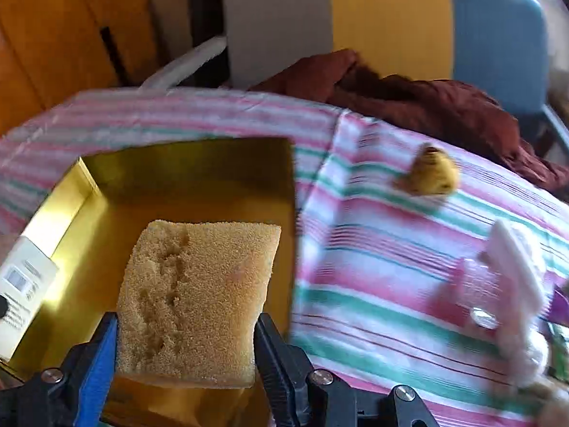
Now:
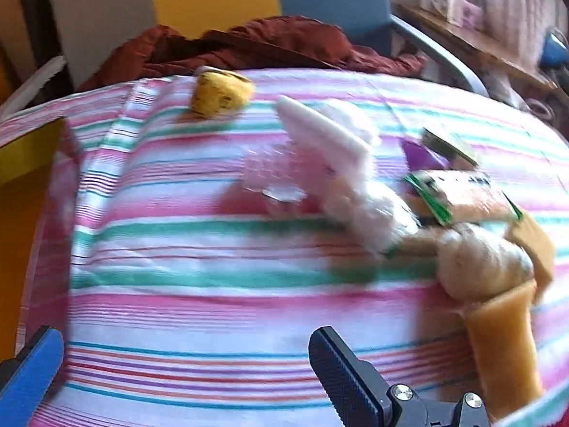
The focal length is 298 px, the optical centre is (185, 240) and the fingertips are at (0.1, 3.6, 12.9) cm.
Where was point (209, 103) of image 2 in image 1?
[429, 184]
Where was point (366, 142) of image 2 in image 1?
[541, 287]
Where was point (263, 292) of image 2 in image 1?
[445, 401]
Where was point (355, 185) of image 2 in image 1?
[525, 329]
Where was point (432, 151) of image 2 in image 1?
out of view
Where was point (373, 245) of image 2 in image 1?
[516, 380]
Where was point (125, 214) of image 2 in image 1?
[348, 282]
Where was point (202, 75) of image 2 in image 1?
[430, 153]
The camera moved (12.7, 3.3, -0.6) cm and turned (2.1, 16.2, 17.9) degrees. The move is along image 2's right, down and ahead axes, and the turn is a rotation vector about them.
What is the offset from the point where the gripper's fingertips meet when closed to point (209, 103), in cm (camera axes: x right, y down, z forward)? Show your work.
Same point in image 1: (429, 184)
Lens distortion: too large to triangulate
Depth by eye ~ 29.0 cm
Right of the camera ~ 2.5 cm
Down from the camera ~ -14.5 cm
Offset = (right, down, depth) - fingertips = (2.5, -14.5, 29.0) - (0.1, 3.6, 12.9) = (2.4, -18.1, 16.1) cm
Between the fingers? no
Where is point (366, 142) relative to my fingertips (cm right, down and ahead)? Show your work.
Same point in image 1: (541, 287)
Lens distortion: too large to triangulate
Depth by eye ~ 22.7 cm
Right of the camera ~ 16.8 cm
Down from the camera ~ -9.1 cm
Offset = (right, down, depth) - fingertips = (16.8, -9.1, 22.7) - (0.1, 3.6, 12.9) = (16.7, -12.7, 9.8) cm
Between the fingers? no
